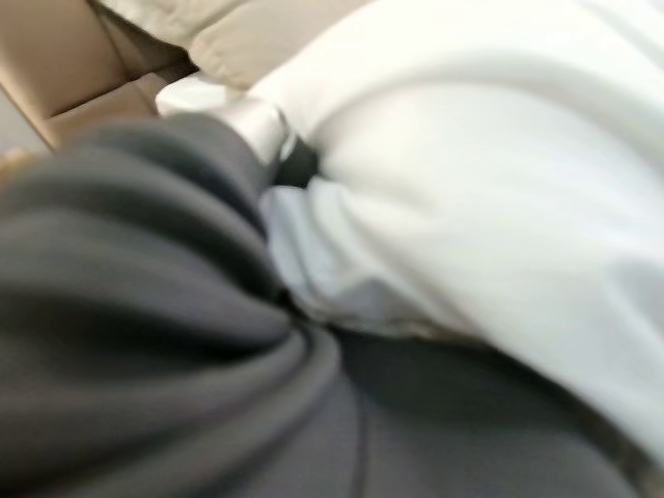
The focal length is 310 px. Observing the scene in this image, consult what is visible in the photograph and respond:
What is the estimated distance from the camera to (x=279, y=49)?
0.449 metres

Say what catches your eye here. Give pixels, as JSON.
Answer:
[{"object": "bunched cloth", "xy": [342, 271]}]

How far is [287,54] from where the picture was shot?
45.0 cm
